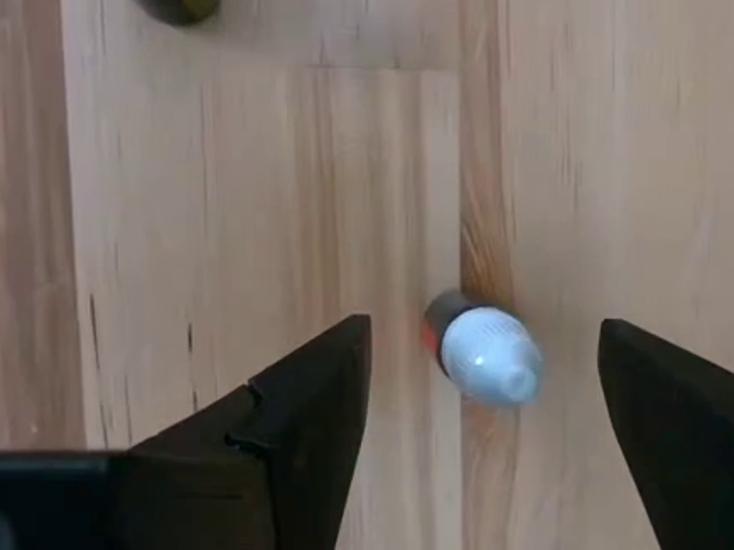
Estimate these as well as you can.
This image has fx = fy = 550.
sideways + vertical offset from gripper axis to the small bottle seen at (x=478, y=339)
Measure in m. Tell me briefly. Just 0.004 meters to the left and 0.005 meters up.
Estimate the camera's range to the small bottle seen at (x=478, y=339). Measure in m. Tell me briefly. About 0.102 meters from the camera.
